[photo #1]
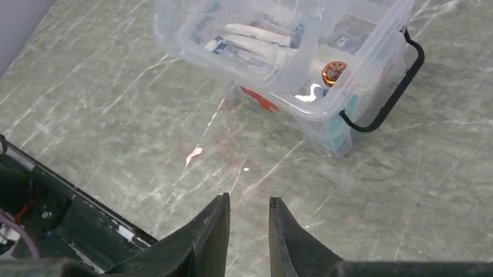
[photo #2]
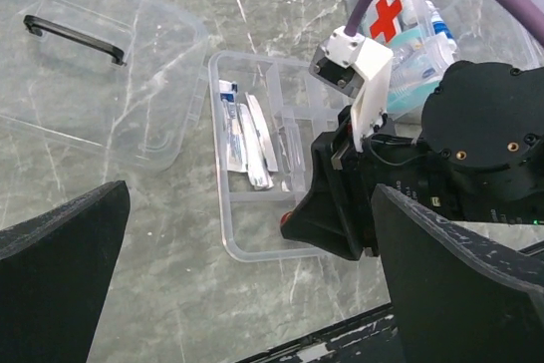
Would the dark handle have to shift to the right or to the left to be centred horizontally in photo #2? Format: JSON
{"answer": "right"}
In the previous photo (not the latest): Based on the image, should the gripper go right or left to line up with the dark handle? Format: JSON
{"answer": "right"}
